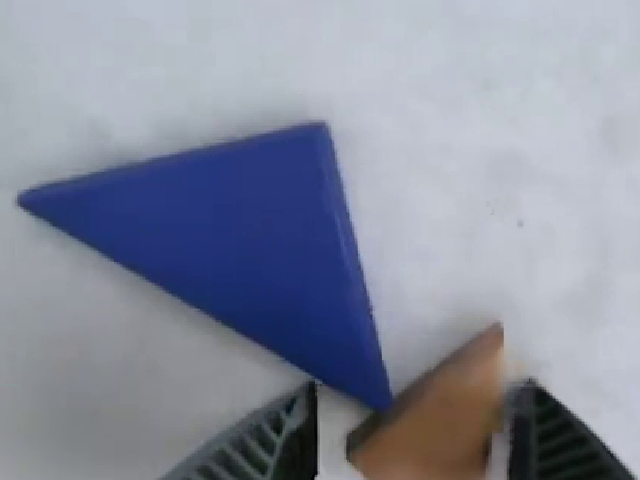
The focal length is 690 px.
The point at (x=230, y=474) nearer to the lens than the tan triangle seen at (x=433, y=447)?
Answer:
Yes.
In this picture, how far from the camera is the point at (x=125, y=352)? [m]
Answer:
About 0.124 metres.
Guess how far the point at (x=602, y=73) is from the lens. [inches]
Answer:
About 4.1 inches.
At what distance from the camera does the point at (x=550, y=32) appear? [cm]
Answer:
About 10.2 centimetres.
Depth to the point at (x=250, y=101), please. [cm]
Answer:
About 10.9 centimetres.
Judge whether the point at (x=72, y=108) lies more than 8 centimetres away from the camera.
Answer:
Yes.
